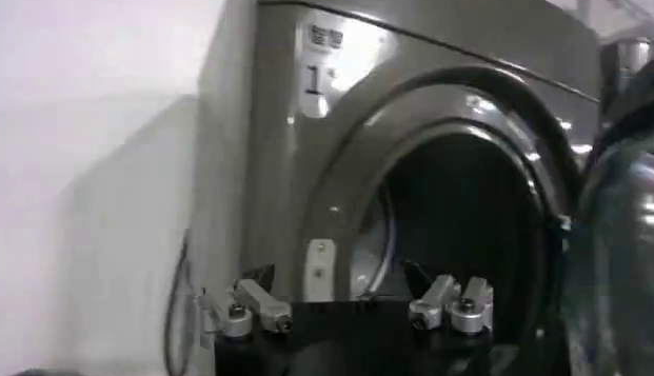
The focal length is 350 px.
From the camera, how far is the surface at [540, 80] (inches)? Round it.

about 24 inches

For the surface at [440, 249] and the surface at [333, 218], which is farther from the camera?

the surface at [440, 249]

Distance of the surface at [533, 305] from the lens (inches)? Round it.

about 23 inches

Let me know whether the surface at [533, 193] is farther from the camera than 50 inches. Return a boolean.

false

